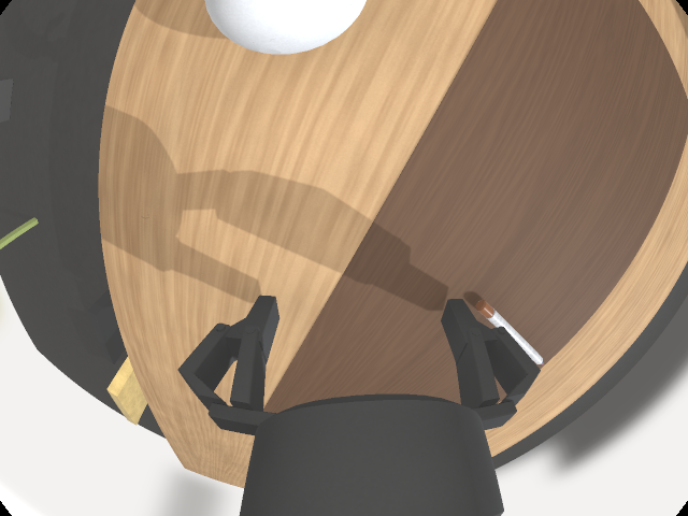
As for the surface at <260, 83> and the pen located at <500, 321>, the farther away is the pen located at <500, 321>.
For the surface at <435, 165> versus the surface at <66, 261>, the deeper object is the surface at <66, 261>.
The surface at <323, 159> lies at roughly 10.4 centimeters from the camera.
